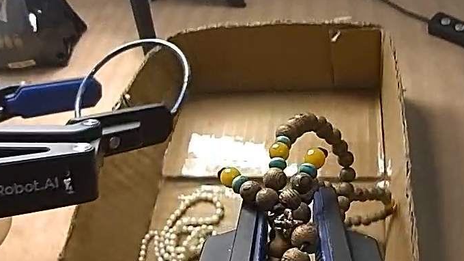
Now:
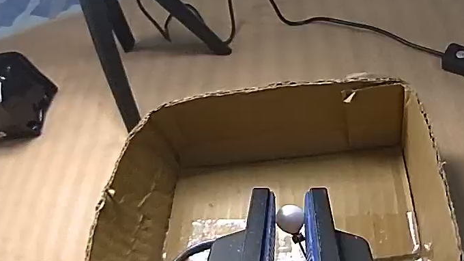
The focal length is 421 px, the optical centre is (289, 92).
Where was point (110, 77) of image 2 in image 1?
[138, 16]
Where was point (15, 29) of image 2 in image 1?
out of view
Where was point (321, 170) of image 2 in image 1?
[307, 102]
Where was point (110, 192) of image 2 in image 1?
[126, 97]
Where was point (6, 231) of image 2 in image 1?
hidden
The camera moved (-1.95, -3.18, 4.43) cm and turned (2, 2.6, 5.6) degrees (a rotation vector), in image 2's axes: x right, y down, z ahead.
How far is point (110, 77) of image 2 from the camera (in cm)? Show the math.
In image 1: (138, 16)
Lens distortion: too large to triangulate
Depth by eye: about 31.3 cm
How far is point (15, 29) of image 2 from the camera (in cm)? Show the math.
In image 1: out of view, so can't triangulate
Depth by eye: about 54.3 cm
